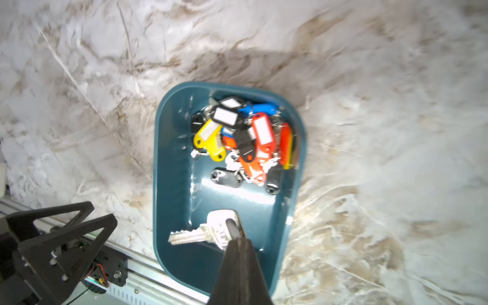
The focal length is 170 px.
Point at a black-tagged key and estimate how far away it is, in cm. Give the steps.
Position in the image: (222, 177)
Edge pixels: (210, 174), (242, 181)
Apparent span = √((242 - 210)² + (181 - 174)²) = 33 px
Physical span ≈ 4.9 cm
Distance from the camera = focal length · physical span / apparent span = 170 · 4.9 / 33 = 25.2 cm
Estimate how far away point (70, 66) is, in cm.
28.9
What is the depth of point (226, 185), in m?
0.256
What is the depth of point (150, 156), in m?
0.283
